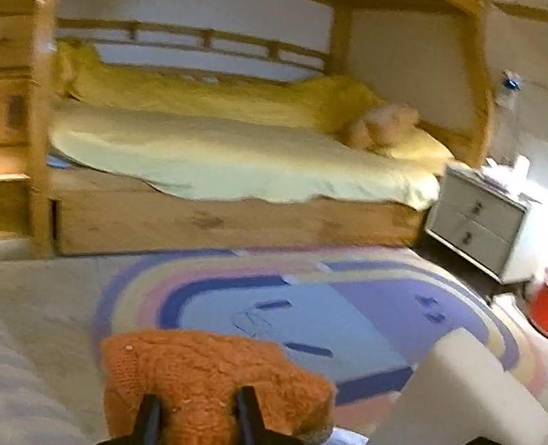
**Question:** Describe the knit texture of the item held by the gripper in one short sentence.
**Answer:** It has a chunky cable-knit texture.

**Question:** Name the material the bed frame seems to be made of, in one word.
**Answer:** Wood

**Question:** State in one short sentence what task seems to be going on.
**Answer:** A gripper seems to be picking up or handling an orange knitted item in a bedroom.

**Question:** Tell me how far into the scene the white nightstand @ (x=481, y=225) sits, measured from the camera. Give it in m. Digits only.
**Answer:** 1.6

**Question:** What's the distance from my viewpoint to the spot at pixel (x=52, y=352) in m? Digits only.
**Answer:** 0.8

